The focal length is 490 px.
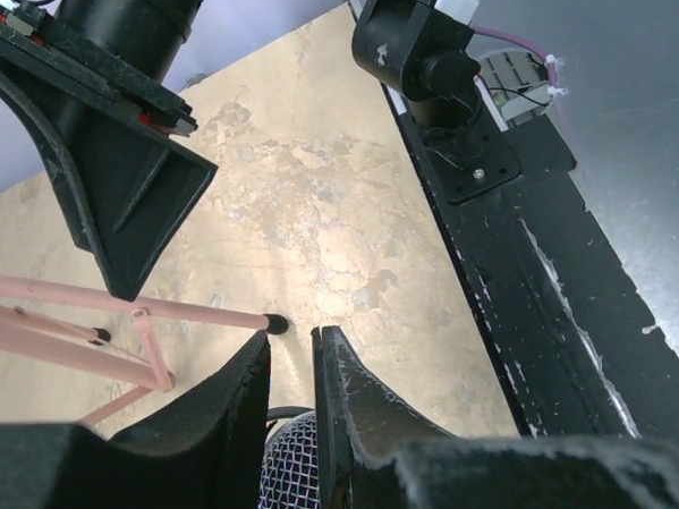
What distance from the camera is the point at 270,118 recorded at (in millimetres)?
595

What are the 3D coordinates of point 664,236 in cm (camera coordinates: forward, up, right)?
(37.2, 1.4, 24.6)

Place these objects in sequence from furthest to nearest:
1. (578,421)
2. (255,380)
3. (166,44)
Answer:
(578,421) → (166,44) → (255,380)

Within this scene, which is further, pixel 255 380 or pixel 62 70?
pixel 62 70

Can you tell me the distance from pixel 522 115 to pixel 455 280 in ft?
0.564

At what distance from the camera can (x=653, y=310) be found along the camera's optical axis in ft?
1.168

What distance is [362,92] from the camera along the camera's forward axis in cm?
55.7

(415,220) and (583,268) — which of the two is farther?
(415,220)

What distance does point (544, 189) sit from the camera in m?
0.422

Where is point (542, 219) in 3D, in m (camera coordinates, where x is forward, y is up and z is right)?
(0.413, 0.030, 0.170)

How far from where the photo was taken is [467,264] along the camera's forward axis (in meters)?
0.427

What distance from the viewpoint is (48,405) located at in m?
0.545

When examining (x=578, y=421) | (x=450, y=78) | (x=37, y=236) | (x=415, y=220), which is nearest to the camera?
(x=578, y=421)

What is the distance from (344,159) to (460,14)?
0.645 ft

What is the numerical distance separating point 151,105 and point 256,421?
0.179 m

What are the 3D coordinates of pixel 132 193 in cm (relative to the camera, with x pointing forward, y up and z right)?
(21.8, 2.8, -9.4)

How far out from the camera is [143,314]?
1.170ft

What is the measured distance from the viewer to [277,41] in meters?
0.652

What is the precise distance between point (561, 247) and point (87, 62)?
35.4cm

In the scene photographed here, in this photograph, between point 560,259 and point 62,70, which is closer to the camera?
point 62,70

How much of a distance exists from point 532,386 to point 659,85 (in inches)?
11.02

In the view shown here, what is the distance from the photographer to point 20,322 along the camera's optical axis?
1.306 feet

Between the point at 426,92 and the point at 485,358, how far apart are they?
21.9 cm
